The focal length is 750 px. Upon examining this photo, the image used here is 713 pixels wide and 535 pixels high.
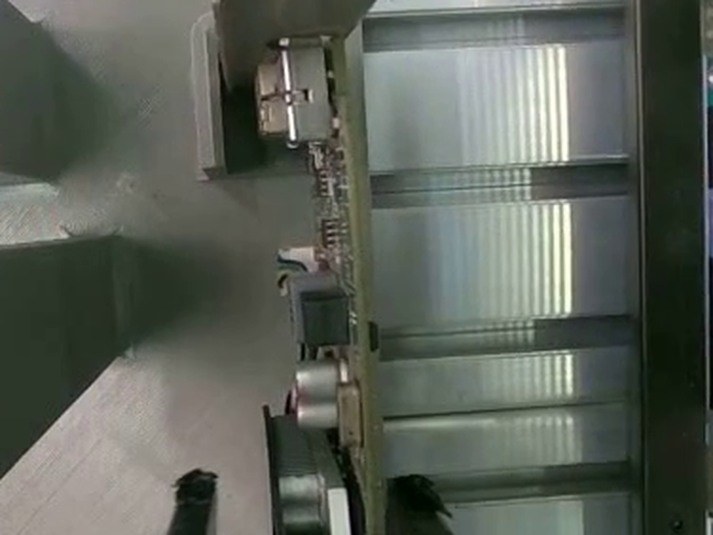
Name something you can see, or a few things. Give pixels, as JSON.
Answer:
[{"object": "gpu", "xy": [344, 219]}]

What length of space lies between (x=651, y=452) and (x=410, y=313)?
6.7 centimetres

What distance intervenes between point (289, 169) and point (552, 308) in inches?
3.05

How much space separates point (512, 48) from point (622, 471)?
115mm

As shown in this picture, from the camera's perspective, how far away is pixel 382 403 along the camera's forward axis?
19.8 cm

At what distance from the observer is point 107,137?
178 mm

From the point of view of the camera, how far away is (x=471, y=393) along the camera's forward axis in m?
0.20

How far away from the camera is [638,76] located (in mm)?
182

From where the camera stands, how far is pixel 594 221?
0.20m

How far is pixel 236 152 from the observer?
0.15 meters

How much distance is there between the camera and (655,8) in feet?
0.59

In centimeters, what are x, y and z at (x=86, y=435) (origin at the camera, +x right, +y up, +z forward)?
(-6.8, -4.3, 18.2)

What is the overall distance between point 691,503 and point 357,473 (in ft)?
0.37

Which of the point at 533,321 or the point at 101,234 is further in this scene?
the point at 533,321

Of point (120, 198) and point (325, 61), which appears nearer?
point (325, 61)

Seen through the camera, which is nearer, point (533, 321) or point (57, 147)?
point (57, 147)

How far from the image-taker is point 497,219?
197 millimetres

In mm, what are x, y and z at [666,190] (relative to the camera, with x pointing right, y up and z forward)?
(72, 18, 184)
